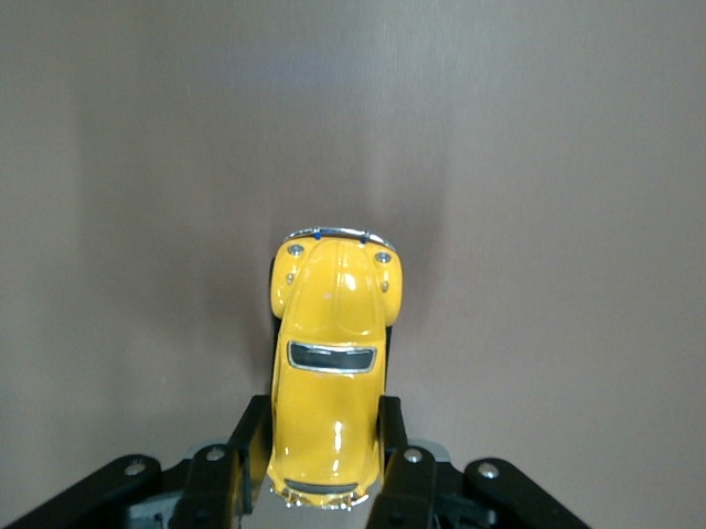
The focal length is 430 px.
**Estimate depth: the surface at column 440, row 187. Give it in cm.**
16.7 cm

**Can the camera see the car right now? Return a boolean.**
True

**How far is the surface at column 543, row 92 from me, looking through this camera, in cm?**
16.3 cm

